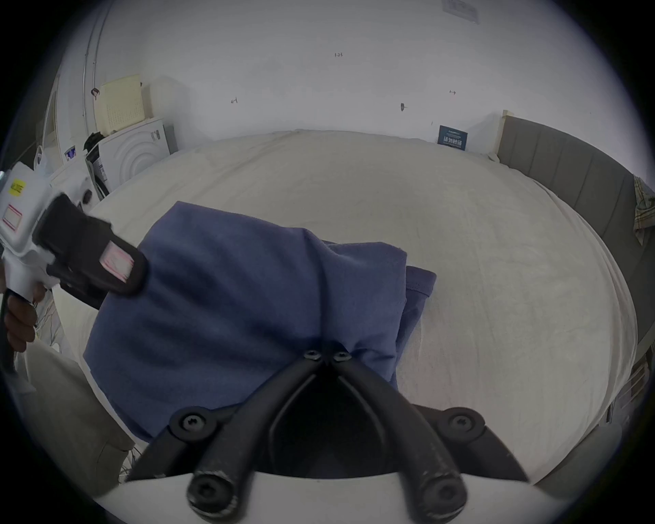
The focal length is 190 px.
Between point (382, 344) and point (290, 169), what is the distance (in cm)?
34.8

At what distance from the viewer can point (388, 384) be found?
0.221 ft

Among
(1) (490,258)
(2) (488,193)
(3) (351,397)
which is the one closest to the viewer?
(3) (351,397)

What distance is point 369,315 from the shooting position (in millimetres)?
109

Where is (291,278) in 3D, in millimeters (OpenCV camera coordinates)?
(-23, 10, 121)

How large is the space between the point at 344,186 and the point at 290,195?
0.085 metres

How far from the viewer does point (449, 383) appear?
95mm

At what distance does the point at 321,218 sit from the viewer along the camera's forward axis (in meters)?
0.221

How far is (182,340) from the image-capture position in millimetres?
99

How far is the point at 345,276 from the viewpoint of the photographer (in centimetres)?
11.5

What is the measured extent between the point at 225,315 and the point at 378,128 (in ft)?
3.677

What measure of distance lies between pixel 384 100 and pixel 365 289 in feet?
3.623

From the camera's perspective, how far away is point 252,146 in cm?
55.9

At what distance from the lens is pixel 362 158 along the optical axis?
0.401 meters

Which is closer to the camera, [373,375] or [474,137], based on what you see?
[373,375]

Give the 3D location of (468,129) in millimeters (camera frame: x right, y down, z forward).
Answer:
(786, -744, 719)

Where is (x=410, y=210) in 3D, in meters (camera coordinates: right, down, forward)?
(0.111, -0.069, 0.236)

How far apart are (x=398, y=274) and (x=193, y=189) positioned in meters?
0.393

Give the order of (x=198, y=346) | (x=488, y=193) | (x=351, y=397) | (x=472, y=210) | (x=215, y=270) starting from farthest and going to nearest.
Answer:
1. (x=488, y=193)
2. (x=472, y=210)
3. (x=215, y=270)
4. (x=198, y=346)
5. (x=351, y=397)

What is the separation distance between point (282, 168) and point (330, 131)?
66.3 cm

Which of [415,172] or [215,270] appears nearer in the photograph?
[215,270]

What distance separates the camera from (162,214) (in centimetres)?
24.8

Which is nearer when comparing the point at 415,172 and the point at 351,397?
the point at 351,397
